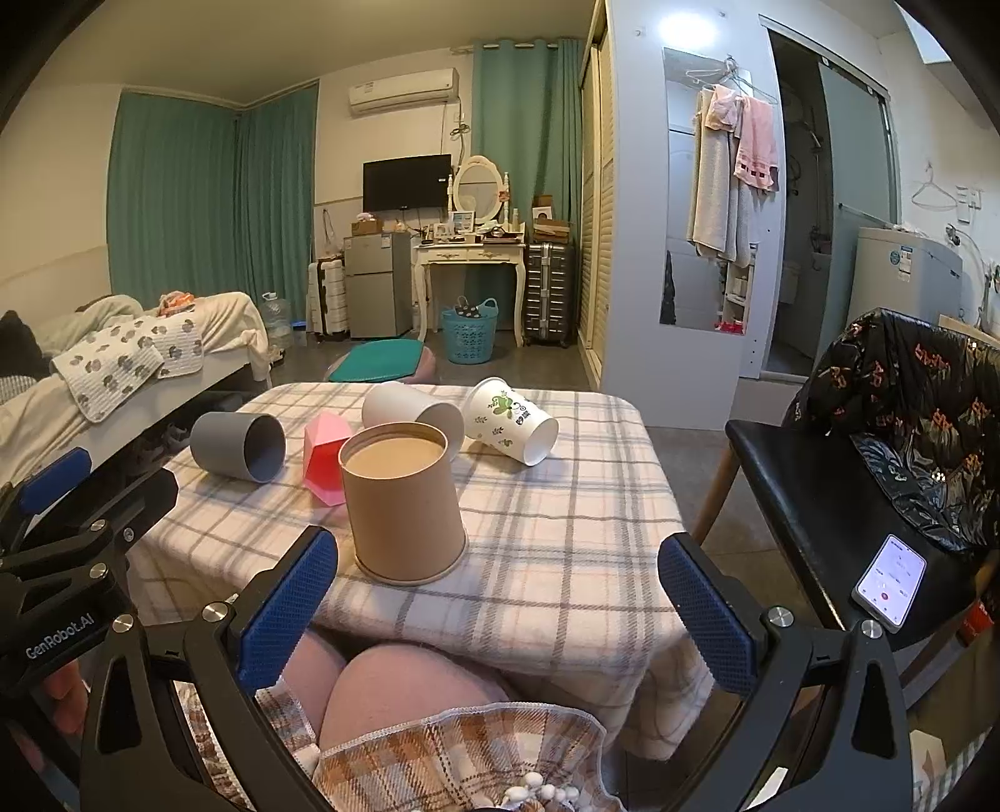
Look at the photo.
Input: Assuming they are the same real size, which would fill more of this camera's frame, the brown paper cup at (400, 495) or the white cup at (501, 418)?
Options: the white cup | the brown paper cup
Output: the brown paper cup
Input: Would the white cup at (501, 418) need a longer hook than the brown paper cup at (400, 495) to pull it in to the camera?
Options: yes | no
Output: yes
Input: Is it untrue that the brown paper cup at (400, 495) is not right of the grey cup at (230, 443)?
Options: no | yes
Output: yes
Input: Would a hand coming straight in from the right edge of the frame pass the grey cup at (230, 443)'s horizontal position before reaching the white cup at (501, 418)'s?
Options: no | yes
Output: no
